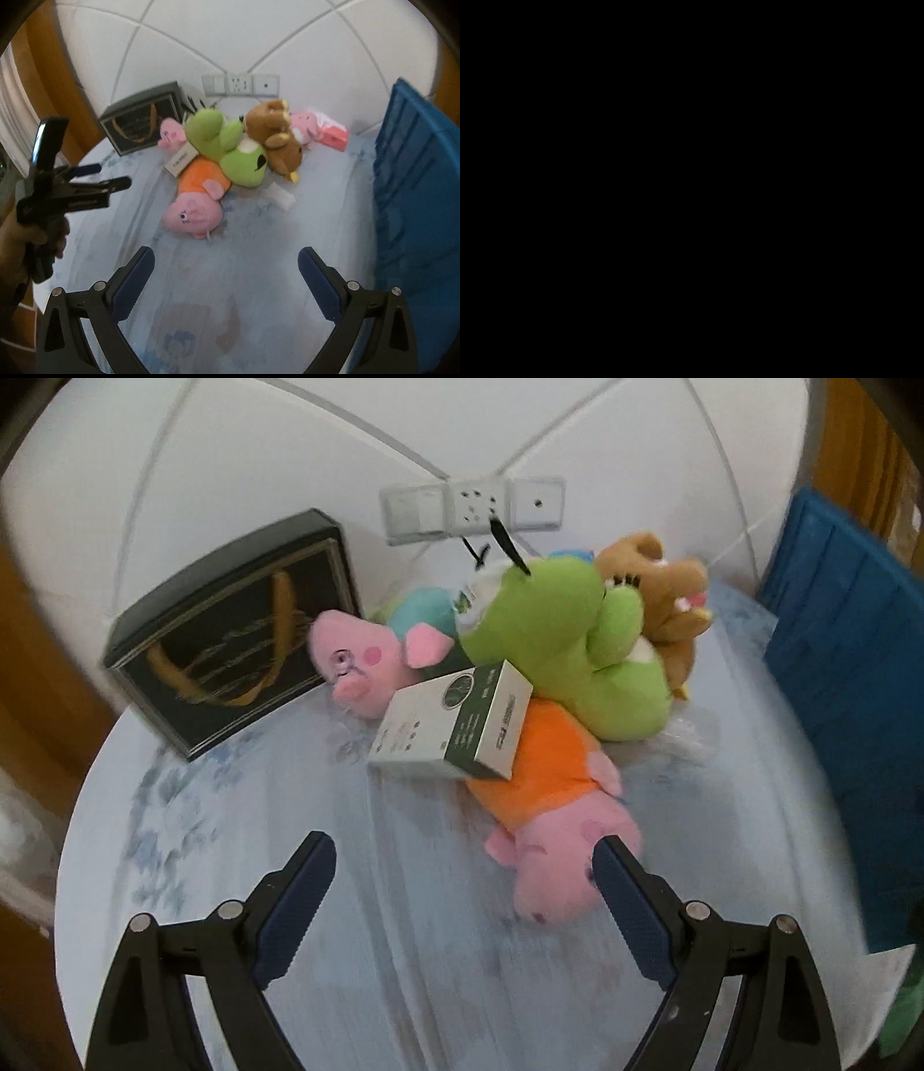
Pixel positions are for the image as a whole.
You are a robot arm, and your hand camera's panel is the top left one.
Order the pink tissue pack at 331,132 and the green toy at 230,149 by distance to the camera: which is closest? The green toy.
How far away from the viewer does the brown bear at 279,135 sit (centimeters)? Approx. 31.3cm.
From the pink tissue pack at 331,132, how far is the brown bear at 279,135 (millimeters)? Approx. 267mm.
